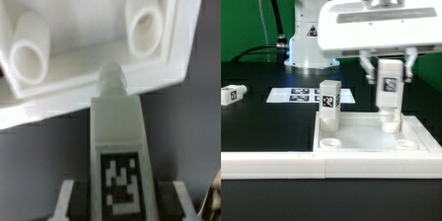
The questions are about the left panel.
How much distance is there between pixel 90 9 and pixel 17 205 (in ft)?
1.118

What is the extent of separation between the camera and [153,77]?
0.179 m

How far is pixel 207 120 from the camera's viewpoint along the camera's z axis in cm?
28.4

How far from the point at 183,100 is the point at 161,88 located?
0.147 feet

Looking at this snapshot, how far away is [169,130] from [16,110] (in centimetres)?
24.2

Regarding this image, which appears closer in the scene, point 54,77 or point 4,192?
point 54,77

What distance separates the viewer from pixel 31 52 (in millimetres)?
166

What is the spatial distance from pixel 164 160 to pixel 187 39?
212mm

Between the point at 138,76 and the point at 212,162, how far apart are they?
0.291 metres

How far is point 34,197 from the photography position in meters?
0.359

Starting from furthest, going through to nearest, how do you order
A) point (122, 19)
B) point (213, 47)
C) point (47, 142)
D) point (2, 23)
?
1. point (47, 142)
2. point (213, 47)
3. point (122, 19)
4. point (2, 23)

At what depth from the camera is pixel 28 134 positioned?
0.254 meters

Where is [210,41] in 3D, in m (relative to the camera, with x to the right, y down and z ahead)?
(0.128, -0.049, 0.203)

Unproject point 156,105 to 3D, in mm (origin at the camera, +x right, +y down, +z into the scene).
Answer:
(72, -3, 253)

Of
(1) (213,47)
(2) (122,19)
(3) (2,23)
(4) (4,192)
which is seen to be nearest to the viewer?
(3) (2,23)

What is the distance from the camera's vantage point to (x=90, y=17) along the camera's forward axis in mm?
170

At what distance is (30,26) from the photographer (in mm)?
152

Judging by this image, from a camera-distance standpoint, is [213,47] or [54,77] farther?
[213,47]

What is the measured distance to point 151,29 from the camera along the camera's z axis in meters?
0.165

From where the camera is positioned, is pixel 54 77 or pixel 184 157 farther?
pixel 184 157

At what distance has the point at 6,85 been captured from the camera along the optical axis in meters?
0.188

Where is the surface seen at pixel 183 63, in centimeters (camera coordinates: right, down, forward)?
(7.8, -2.8, 17.2)

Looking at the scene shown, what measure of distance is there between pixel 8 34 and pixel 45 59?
0.036 metres
